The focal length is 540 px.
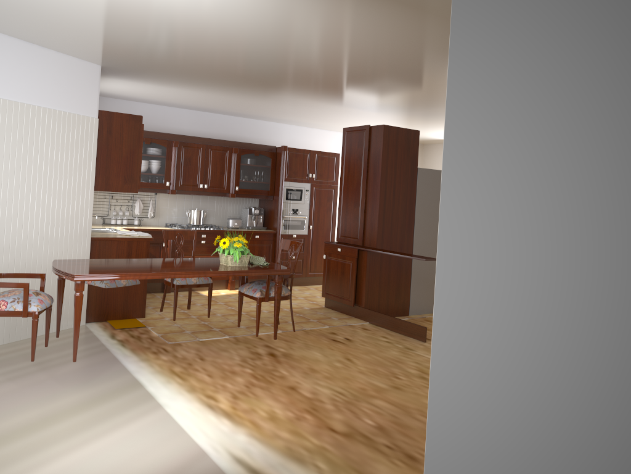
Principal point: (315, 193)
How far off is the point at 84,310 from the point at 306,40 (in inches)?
129

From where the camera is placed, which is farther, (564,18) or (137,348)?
(137,348)

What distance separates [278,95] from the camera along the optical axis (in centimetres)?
613

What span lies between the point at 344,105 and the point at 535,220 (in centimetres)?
490

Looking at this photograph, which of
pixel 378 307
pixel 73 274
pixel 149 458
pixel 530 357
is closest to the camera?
pixel 530 357

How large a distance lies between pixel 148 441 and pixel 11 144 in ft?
8.98

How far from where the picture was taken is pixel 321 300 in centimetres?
702

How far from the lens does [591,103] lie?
1.96 metres

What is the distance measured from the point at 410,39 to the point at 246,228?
15.3 ft

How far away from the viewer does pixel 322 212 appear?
27.1 feet

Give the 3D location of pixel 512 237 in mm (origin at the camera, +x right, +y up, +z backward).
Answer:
(625, -141, -1724)

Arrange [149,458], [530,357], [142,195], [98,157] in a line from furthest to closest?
[142,195] → [98,157] → [149,458] → [530,357]

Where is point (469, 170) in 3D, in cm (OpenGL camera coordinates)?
(45, 7, -160)

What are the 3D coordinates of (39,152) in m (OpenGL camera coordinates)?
(-2.33, 0.35, -4.59)

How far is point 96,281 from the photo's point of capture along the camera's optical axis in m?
4.38

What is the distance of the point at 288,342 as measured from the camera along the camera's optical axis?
4968mm

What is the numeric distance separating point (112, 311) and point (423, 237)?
11.6ft

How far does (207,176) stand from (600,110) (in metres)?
5.88

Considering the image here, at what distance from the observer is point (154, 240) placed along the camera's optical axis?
682cm

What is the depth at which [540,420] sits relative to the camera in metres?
1.83

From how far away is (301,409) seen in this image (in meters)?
3.41

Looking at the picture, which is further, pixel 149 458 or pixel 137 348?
pixel 137 348

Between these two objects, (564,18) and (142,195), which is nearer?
(564,18)
